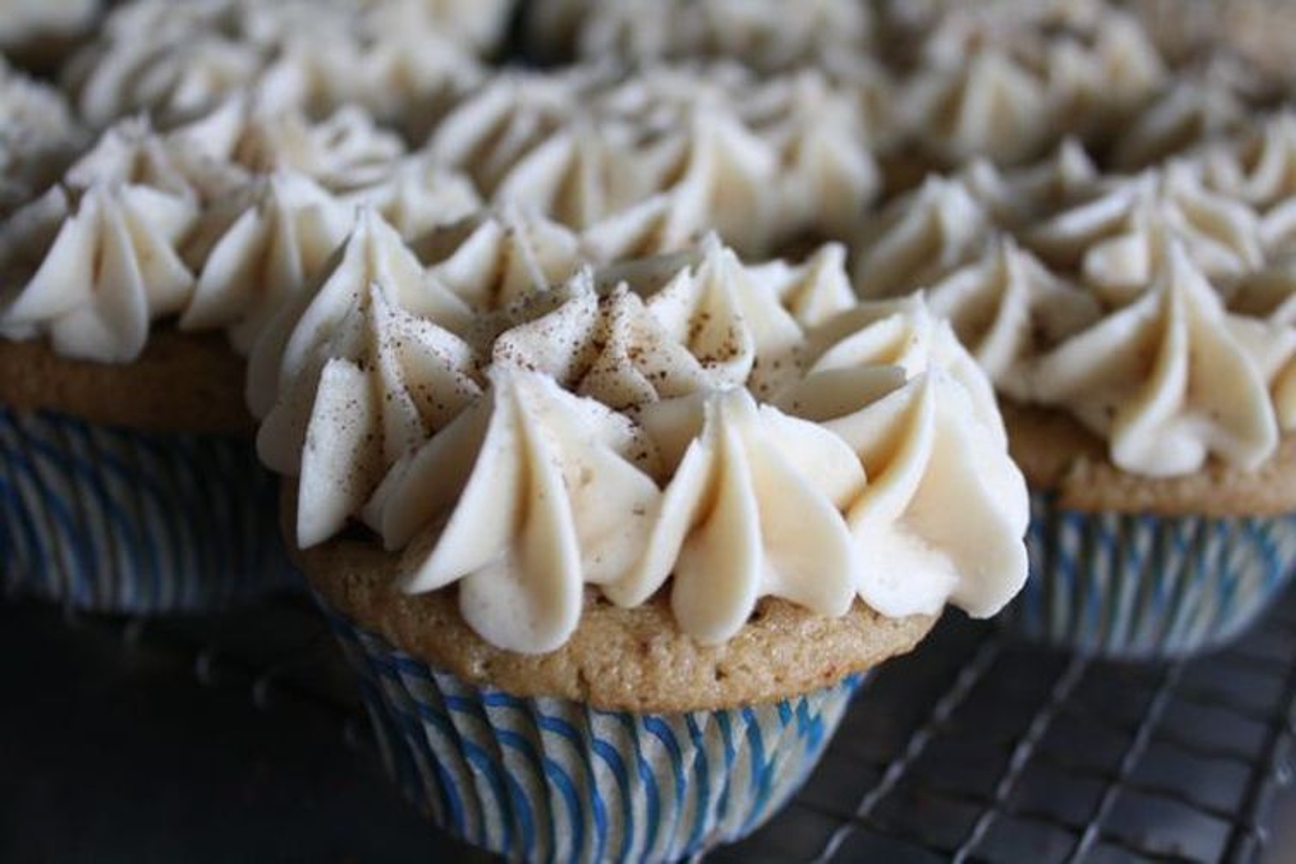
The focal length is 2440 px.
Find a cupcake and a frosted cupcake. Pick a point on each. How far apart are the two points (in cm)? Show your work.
Cupcake: at (632, 532), depth ≈ 23.4 cm
Frosted cupcake: at (666, 155), depth ≈ 33.8 cm
Difference in the image plane ≈ 4.8 cm
Depth difference = 33.8 - 23.4 = 10.4 cm
Total distance = √(difference in the image plane² + depth difference²) = √(4.8² + 10.4²) = 11.5 cm
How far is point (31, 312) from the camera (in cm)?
28.0
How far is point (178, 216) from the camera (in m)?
0.29
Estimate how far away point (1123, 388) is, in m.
0.29
